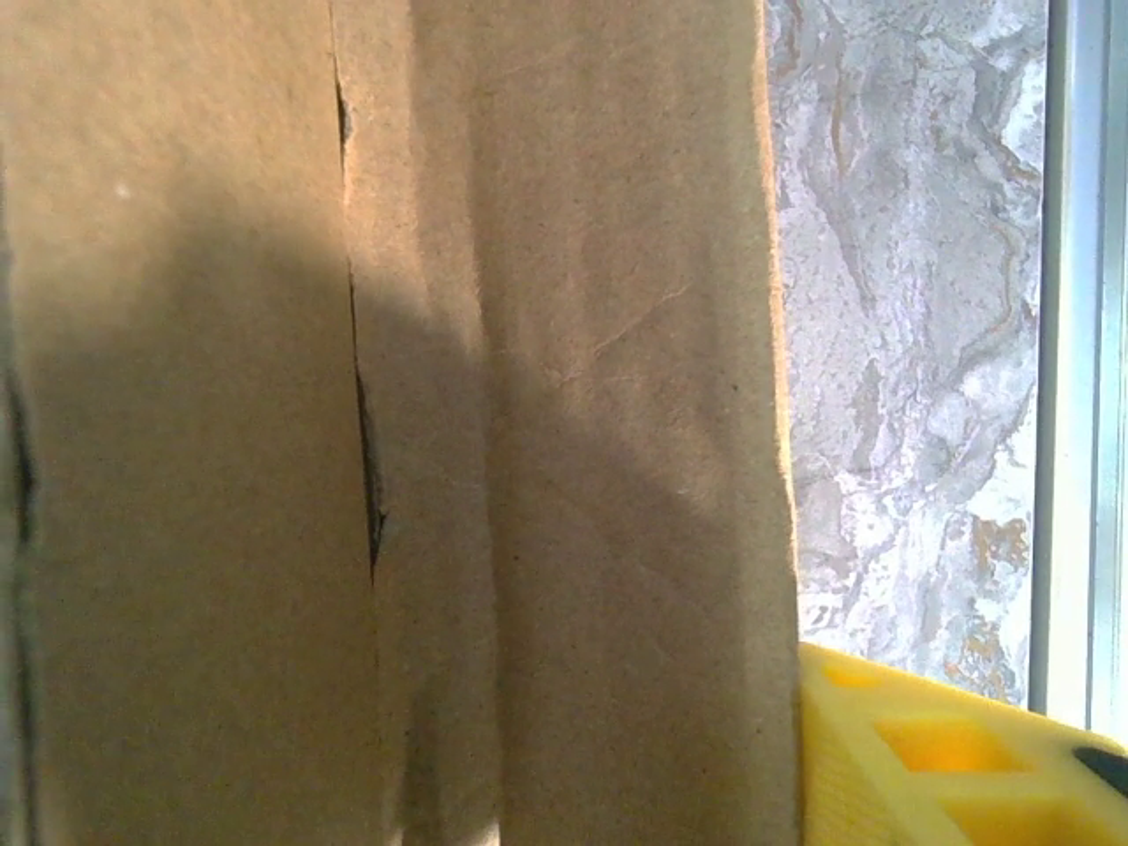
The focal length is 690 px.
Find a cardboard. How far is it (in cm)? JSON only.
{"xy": [554, 661], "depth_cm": 7.3}
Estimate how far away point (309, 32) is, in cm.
6.8
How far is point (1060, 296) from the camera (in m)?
0.221
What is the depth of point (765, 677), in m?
0.070
